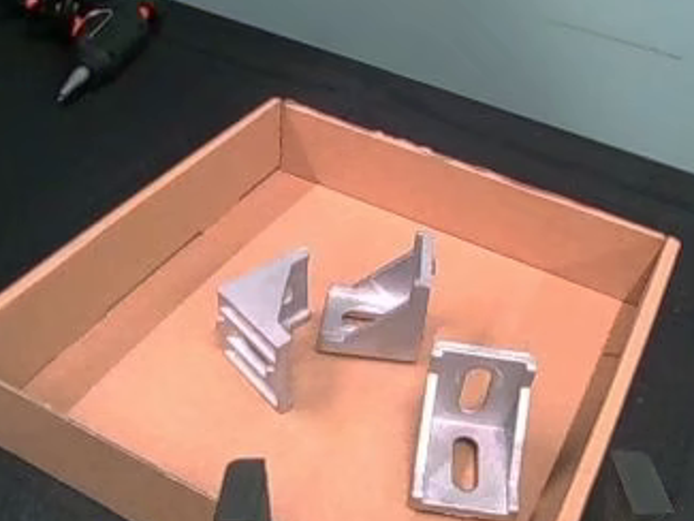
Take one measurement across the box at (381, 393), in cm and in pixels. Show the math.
True size: about 20.1 cm
Edges: (42, 263), (594, 475)
Size in pixels = sqrt((594 - 42)^2 + (475 - 263)^2) = 591 px
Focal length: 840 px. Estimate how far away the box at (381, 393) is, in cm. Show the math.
Distance from the camera = focal length * true size / size in pixels = 840 * 20.1 / 591 = 28.6 cm
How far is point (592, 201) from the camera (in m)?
0.44
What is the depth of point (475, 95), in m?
0.83
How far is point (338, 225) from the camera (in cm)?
40.1
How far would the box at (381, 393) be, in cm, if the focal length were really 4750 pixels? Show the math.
Distance from the camera = focal length * true size / size in pixels = 4750 * 20.1 / 591 = 161.5 cm
